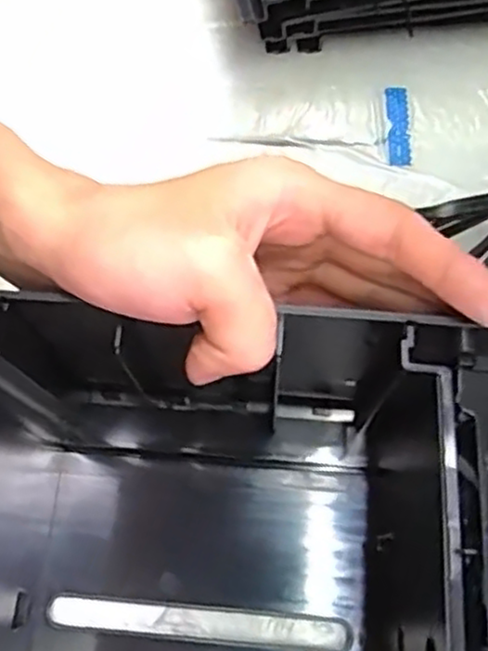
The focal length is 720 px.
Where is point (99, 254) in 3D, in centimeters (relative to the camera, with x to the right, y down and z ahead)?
(-4.2, -2.1, 20.5)

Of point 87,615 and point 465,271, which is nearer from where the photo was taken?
point 465,271

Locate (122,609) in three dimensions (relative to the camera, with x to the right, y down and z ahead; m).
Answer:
(-0.052, 0.119, 0.322)

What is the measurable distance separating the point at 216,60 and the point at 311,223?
233mm

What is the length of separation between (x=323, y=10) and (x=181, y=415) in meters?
0.224

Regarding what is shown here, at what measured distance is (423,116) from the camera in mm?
387

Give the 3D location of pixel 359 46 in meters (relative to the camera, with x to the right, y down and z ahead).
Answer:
(0.066, -0.160, 0.397)

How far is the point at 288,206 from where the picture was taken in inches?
8.67

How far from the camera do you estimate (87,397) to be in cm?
33.6

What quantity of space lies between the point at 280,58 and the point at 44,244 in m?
0.243

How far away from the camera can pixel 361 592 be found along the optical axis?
1.048 feet

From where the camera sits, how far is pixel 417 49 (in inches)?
15.61

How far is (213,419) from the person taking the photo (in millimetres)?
338

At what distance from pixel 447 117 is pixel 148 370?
0.707 ft

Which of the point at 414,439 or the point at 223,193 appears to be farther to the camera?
the point at 414,439

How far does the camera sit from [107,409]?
339 millimetres

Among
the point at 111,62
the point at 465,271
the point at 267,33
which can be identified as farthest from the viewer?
the point at 111,62

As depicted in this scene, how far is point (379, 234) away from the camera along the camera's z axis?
0.219 m

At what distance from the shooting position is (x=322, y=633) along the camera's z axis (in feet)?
1.051

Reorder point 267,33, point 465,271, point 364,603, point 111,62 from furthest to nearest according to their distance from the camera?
point 111,62, point 267,33, point 364,603, point 465,271

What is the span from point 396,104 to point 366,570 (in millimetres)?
240
